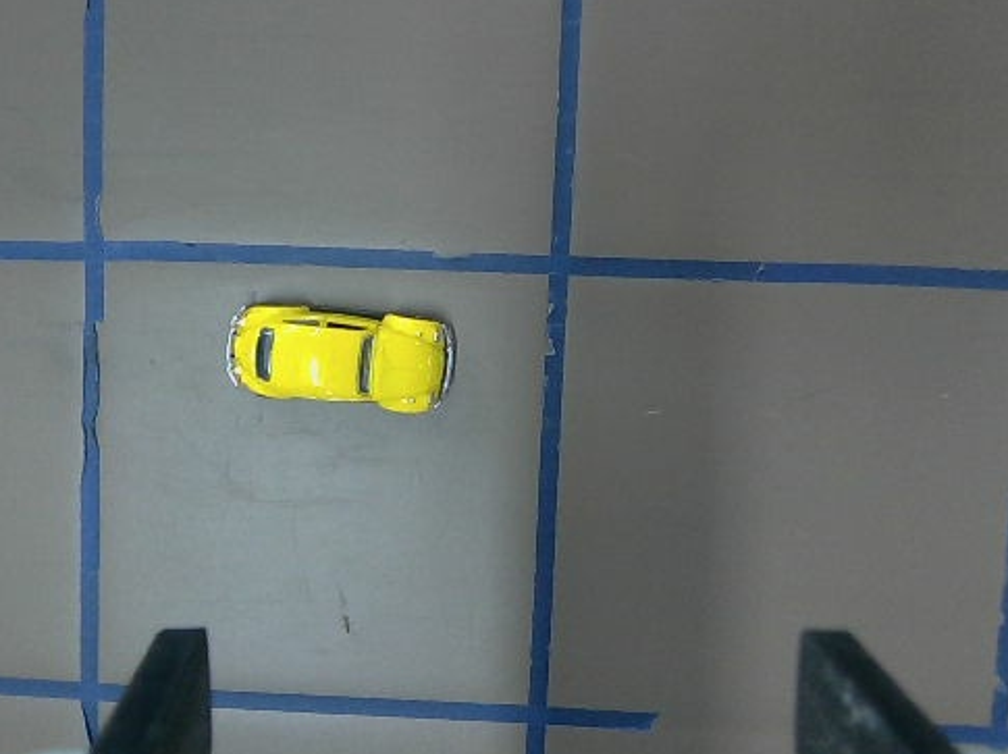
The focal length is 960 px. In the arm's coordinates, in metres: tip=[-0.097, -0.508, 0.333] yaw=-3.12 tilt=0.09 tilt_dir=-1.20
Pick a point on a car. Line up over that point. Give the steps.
Car: at (346, 360)
Where the gripper would land: (471, 397)
Gap right in the picture ~ -0.061 m
Gap up in the picture ~ 0.023 m
Picture right, in the arm's axes = (cos(yaw), sin(yaw)) = (cos(-3.12), sin(-3.12)) = (-1.000, -0.022)
Picture up, in the arm's axes = (-sin(yaw), cos(yaw)) = (0.022, -1.000)
Move = gap right * picture right + gap up * picture up = -0.061 * (-1.000, -0.022) + 0.023 * (0.022, -1.000) = (0.062, -0.022) m
Goal = tip + move = (-0.097, -0.508) + (0.062, -0.022) = (-0.035, -0.530) m
Distance to move = sqrt(0.062**2 + (-0.022)**2) = 0.066 m
Lined up to begin with (within 0.02 m)? 0.066 >= 0.02, so no
